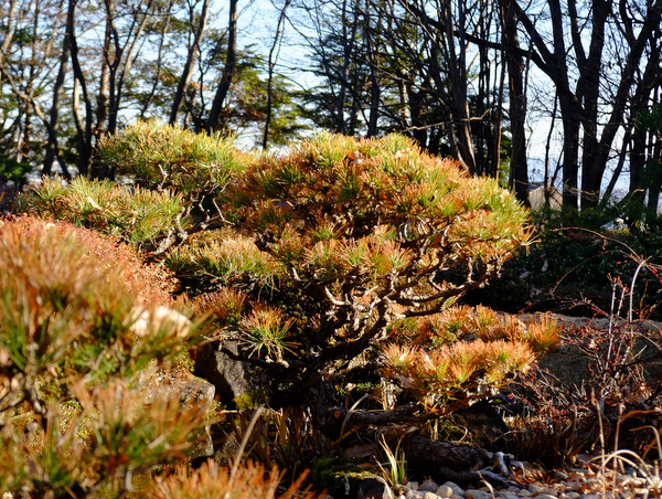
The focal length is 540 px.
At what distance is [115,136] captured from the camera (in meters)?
3.97

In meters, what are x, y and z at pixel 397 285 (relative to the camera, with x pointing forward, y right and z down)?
(3.20, 0.39, 0.21)

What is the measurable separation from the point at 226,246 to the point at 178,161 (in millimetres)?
1090

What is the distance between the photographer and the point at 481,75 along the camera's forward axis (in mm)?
11336

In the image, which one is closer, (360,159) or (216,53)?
(360,159)

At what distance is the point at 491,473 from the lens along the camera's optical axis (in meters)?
2.65

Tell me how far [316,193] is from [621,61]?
900 cm

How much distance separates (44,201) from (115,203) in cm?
56

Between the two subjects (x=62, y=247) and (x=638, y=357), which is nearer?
(x=62, y=247)

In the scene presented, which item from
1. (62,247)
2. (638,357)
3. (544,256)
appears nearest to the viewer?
(62,247)

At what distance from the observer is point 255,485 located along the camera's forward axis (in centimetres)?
118

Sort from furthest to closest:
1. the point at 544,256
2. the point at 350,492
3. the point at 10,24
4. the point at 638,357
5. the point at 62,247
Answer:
the point at 10,24
the point at 544,256
the point at 638,357
the point at 350,492
the point at 62,247

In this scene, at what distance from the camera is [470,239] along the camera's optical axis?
9.41 ft

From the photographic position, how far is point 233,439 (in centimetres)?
306

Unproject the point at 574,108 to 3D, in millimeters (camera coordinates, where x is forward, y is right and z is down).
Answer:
(10133, 4532, -2621)

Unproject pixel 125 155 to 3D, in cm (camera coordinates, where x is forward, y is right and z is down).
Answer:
(387, -147, -67)

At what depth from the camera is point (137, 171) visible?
398 centimetres

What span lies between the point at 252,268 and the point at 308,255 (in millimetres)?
619

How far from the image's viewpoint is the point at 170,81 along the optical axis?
1552 centimetres

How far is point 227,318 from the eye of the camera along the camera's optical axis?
2.71 m

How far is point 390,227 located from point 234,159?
1179 mm

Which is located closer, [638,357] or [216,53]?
[638,357]

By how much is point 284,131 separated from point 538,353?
16.0m
